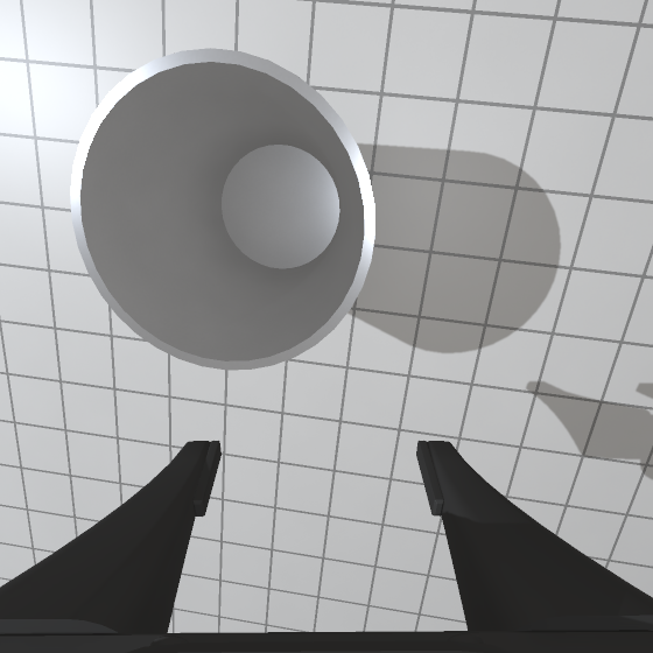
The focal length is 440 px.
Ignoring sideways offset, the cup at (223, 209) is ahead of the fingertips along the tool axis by 0.131 metres.
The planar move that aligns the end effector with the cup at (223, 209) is 0.045 metres to the left and 0.025 metres up.
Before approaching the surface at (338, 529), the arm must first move 0.010 metres to the right and 0.157 metres down.
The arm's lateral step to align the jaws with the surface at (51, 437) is 0.161 metres to the left.
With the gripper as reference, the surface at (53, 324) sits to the left.
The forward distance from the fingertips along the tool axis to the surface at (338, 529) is 0.097 metres.
